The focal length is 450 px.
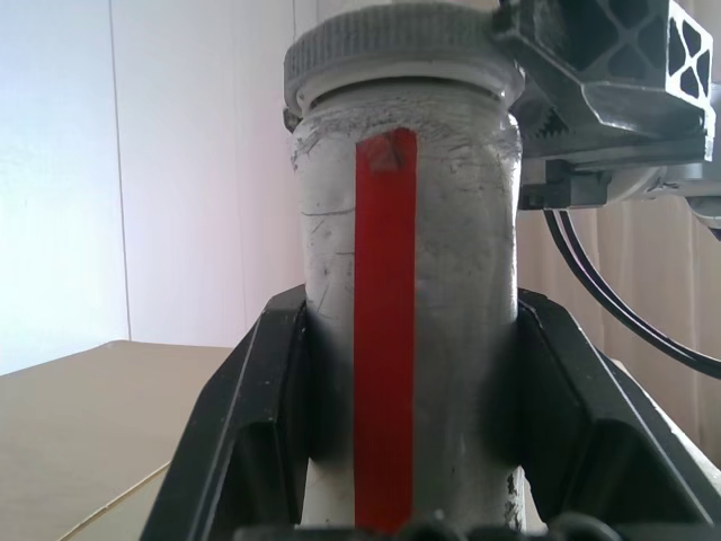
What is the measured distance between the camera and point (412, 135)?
2.56 inches

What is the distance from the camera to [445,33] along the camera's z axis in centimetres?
6.3

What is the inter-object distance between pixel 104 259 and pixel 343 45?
825mm

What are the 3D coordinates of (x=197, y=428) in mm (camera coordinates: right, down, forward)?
(-22, 21, 59)

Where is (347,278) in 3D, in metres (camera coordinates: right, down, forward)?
(-0.002, 0.001, 0.069)

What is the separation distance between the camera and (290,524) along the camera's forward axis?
66mm

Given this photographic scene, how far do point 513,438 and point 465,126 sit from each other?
2.07 inches

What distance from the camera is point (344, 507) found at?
74 mm

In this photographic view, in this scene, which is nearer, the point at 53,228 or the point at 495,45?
the point at 495,45

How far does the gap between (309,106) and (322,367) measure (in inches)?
1.75

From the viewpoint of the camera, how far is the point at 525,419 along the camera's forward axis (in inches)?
2.93

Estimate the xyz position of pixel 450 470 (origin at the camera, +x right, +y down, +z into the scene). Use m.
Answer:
(0.014, 0.032, 0.070)

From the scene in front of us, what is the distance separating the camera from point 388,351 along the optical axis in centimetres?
6.7

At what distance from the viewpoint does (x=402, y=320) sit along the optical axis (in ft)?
0.218

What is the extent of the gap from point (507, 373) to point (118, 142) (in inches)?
33.81

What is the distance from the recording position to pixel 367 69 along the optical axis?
66 mm

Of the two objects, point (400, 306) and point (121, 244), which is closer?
point (400, 306)

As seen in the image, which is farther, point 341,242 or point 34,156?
point 34,156

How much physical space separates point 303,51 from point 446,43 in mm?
23

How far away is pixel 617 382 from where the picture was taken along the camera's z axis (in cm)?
6.1

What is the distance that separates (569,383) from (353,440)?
0.034 meters
